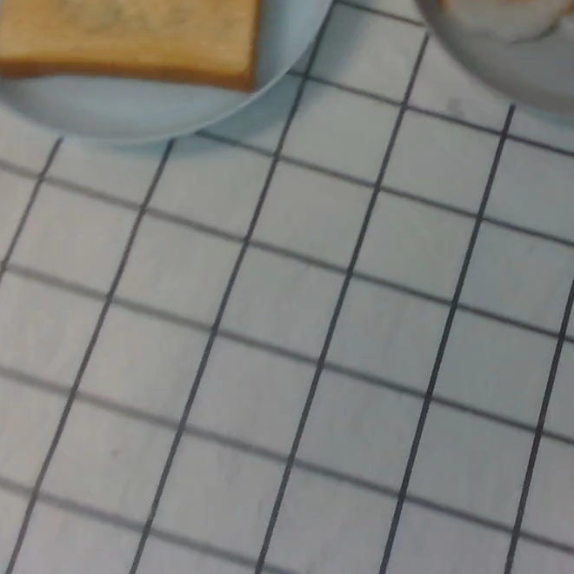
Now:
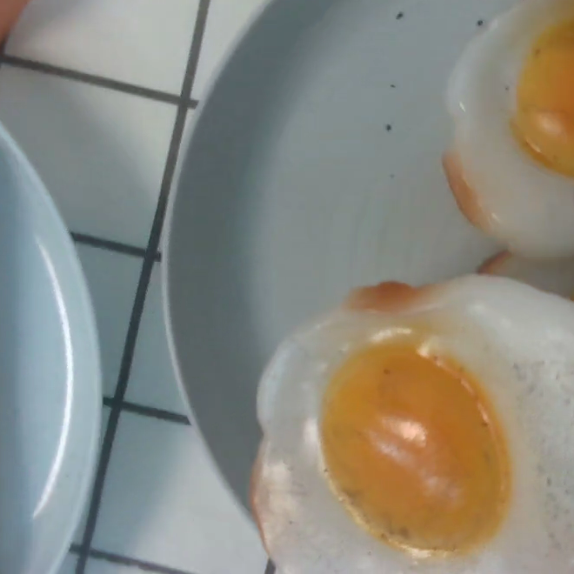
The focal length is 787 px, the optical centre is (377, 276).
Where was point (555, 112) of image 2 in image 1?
out of view
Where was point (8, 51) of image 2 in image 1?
out of view
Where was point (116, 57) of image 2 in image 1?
out of view
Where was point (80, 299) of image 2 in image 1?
out of view
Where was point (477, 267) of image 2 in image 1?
out of view
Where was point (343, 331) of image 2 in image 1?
out of view
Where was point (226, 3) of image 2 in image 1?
out of view
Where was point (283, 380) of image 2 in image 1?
out of view
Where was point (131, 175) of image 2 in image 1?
out of view
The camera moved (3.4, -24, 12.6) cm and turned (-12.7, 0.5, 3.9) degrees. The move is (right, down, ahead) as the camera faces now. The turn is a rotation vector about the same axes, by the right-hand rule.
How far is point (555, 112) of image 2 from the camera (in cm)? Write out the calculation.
Same point in image 1: out of view, so can't triangulate
Depth by eye: about 19.1 cm
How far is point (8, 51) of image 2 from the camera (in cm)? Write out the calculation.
Same point in image 1: out of view, so can't triangulate
Depth by eye: about 20.6 cm
